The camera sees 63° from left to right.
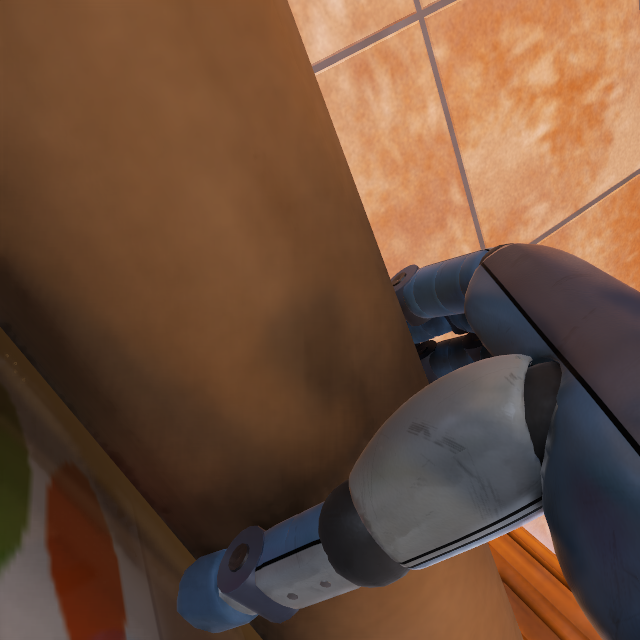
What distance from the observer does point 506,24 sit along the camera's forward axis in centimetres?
58.6

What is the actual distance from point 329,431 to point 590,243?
76.9 centimetres

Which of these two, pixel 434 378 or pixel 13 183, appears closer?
pixel 13 183

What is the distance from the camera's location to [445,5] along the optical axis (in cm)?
54.8

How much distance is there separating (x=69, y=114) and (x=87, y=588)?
0.081 m

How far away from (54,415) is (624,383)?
5.10 inches

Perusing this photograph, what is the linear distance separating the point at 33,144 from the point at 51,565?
6.8 centimetres

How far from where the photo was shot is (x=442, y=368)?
0.172 meters

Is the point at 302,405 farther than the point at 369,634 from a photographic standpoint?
No

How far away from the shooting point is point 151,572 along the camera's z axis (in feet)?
0.438

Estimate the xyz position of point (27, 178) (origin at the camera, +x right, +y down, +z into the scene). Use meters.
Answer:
(-0.041, -0.020, 0.074)

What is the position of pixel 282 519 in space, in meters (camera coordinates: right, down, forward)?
(-0.008, 0.043, 0.112)

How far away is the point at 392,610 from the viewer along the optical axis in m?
0.134

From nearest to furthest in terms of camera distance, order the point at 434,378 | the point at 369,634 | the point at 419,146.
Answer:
the point at 369,634 < the point at 434,378 < the point at 419,146

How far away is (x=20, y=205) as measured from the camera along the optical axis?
76 millimetres

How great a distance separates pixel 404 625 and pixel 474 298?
0.299 ft

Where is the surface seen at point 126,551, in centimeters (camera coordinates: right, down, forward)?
(-4.6, 5.5, 12.6)

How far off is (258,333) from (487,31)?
61.3cm

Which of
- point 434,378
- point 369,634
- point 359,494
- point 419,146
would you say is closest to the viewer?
point 359,494

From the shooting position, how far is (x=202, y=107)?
78mm

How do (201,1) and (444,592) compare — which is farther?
(444,592)

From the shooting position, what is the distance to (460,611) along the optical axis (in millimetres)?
150

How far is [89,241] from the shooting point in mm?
79
